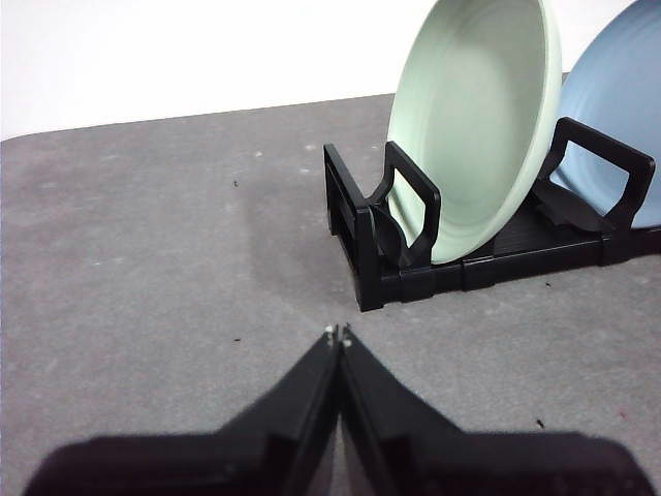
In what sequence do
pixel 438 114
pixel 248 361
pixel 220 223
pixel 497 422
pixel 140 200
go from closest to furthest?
pixel 497 422, pixel 248 361, pixel 438 114, pixel 220 223, pixel 140 200

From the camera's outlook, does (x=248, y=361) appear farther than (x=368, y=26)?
No

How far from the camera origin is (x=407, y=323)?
1.015ft

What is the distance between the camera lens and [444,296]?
0.331 meters

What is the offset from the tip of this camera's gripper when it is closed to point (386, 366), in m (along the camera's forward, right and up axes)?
(0.156, 0.028, -0.041)

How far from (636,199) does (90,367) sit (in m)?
0.381

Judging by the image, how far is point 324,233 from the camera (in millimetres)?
413

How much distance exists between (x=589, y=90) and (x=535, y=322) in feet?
0.800

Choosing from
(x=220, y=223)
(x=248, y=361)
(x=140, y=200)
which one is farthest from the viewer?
(x=140, y=200)

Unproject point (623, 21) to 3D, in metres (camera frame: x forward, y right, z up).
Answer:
(0.399, 0.242, 0.194)

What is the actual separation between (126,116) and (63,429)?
56.9 centimetres

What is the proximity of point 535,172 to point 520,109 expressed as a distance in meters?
0.052

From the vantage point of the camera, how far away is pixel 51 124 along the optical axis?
0.691m

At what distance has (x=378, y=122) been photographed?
2.123ft

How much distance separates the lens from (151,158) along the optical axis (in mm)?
577

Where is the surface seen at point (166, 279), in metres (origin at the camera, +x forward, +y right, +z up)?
(0.364, -0.133, -0.024)

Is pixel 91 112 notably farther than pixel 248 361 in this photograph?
Yes

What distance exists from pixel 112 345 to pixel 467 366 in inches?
8.82

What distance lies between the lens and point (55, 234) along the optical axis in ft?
1.417

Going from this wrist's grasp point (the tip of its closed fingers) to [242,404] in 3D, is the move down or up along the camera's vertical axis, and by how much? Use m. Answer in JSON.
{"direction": "down", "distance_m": 0.057}

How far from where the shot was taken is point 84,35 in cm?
64.4

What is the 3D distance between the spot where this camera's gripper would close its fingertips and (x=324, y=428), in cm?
2.5

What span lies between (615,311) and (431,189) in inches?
5.64

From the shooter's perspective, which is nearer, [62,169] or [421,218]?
[421,218]

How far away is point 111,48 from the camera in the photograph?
0.658 meters

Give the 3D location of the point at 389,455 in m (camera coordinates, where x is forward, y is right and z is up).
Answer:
(0.066, 0.007, -0.029)

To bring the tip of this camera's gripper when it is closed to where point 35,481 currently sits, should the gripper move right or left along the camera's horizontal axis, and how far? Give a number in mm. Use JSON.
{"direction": "left", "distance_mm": 35}
